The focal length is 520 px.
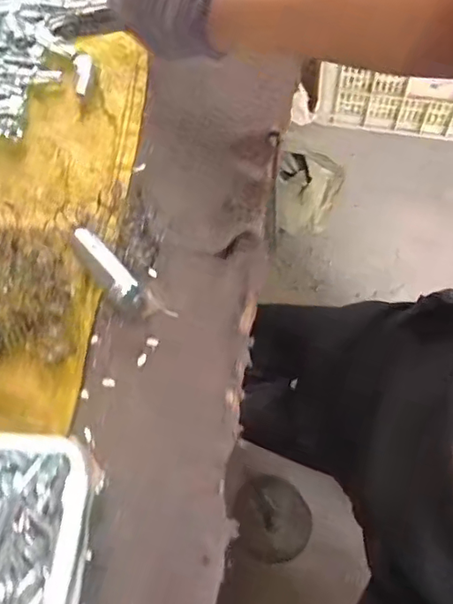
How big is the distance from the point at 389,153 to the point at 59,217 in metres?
0.937

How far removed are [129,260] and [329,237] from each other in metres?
0.748

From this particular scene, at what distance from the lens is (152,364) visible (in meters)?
0.399

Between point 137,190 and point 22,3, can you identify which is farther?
point 22,3

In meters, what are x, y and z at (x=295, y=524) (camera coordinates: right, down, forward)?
(0.116, 0.371, 0.864)

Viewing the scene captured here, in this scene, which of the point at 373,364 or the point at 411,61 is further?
the point at 373,364

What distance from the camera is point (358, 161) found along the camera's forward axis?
3.874 ft

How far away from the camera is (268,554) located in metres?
0.843

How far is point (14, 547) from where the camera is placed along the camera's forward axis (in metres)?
0.325

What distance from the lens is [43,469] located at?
340 millimetres

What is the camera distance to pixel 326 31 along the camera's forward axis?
1.315 feet

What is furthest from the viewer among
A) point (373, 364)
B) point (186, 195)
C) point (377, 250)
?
point (377, 250)

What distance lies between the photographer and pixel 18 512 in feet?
1.097

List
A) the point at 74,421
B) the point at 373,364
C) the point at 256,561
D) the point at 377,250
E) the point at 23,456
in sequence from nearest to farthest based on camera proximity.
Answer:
the point at 23,456
the point at 74,421
the point at 373,364
the point at 256,561
the point at 377,250

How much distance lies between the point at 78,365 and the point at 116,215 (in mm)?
135

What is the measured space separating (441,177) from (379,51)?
84.1cm

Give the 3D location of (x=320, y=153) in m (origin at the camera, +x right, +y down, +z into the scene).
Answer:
(0.212, -0.330, 1.166)

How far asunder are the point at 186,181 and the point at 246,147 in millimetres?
64

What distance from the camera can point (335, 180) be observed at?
3.801ft

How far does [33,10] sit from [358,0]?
1.181 feet

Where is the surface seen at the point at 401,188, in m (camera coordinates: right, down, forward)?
(0.392, -0.252, 1.160)

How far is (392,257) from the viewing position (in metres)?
1.091

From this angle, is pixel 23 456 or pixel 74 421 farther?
pixel 74 421
